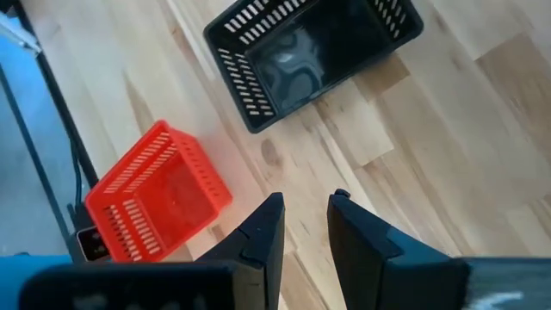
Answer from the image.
- depth reading for the black basket @ <314, 52> (cm): 27.2
- depth reading for point <6, 88> (cm): 188.5
- depth reading for point <498, 137> (cm): 22.1
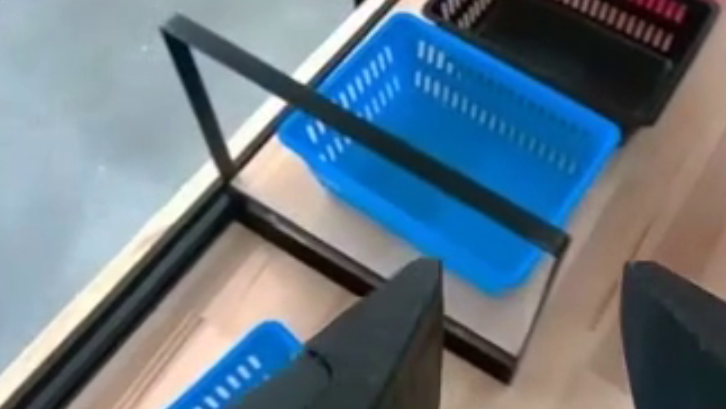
- depth reading for point <201, 88> (cm): 38.5
- depth reading for point <634, 317> (cm): 9.4
- depth reading for point <643, 369> (cm): 9.1
